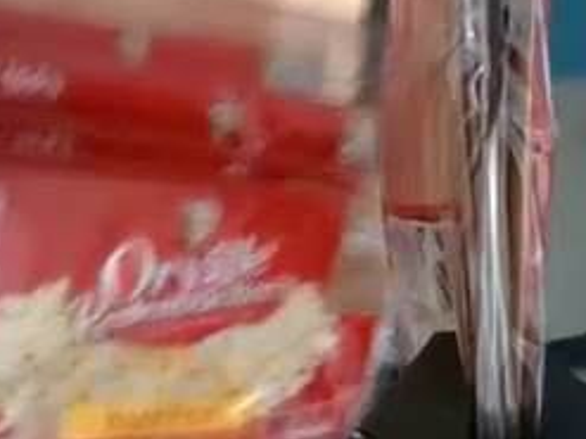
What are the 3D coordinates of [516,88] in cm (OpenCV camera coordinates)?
(2.4, -1.4, 8.2)

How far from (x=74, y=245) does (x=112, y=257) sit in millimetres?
12

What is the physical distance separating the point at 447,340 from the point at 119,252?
185 millimetres

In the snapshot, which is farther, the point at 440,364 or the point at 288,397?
the point at 288,397

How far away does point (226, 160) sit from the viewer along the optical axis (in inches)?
10.94

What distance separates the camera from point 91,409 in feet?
0.883

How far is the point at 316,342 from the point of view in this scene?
29.9cm

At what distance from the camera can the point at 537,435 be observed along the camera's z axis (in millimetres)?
73

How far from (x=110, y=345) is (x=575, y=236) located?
1660mm

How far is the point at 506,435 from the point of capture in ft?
0.269

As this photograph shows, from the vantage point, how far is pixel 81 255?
260 mm

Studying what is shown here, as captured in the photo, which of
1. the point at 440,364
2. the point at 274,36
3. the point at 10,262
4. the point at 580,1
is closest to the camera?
the point at 440,364

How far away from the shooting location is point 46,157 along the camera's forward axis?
25.6 centimetres

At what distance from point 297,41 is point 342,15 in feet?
0.090

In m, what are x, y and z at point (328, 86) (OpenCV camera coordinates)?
(0.018, -0.063, 0.365)

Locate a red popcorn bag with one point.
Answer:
(470,153)

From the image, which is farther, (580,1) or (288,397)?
(580,1)

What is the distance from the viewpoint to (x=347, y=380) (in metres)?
0.308
